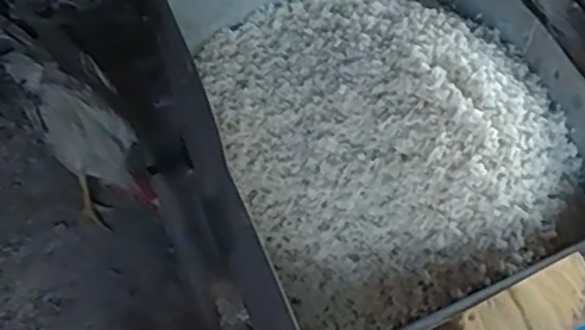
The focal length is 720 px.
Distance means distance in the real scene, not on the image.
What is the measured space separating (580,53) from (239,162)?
1.118m

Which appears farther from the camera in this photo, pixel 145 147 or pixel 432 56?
pixel 145 147

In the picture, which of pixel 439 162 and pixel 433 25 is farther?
pixel 433 25

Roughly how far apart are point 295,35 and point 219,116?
3.04 inches

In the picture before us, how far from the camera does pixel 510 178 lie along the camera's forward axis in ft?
1.332

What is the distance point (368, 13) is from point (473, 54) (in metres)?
0.081

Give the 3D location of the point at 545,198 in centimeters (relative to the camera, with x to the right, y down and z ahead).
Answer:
(14.8, 2.0, 40.9)

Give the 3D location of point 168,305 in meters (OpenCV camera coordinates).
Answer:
(-0.253, 0.289, 1.544)

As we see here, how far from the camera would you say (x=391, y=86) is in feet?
1.437

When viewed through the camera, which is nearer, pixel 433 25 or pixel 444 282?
pixel 444 282

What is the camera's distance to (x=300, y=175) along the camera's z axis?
448mm

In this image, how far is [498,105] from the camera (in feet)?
1.379

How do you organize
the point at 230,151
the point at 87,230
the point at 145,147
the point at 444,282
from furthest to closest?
the point at 87,230
the point at 145,147
the point at 230,151
the point at 444,282

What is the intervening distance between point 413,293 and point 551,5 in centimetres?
117.3

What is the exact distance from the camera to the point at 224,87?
0.484 meters

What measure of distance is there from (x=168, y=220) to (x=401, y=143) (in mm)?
1277

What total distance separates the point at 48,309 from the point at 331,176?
124.9cm

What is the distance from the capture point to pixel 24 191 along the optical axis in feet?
5.580

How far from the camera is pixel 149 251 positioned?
5.527 ft

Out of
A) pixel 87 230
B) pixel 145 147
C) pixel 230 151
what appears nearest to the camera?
pixel 230 151

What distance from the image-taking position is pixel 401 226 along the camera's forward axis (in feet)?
1.359

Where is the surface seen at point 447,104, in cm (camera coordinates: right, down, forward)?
(9.2, -3.6, 42.0)

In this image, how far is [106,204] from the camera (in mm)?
1714
